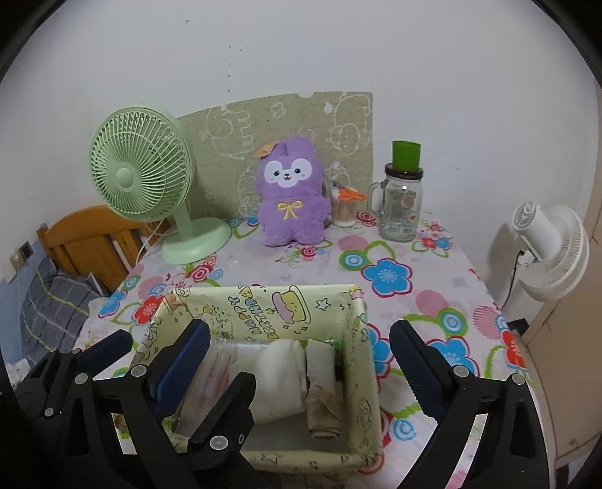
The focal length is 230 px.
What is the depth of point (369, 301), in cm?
31.1
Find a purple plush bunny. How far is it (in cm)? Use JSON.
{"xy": [292, 196], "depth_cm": 40.5}
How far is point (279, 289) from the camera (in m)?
0.21
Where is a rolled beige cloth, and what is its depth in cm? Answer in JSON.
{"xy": [322, 380], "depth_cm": 17.1}
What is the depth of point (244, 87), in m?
0.38
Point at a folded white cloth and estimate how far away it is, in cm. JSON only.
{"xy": [280, 376], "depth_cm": 17.2}
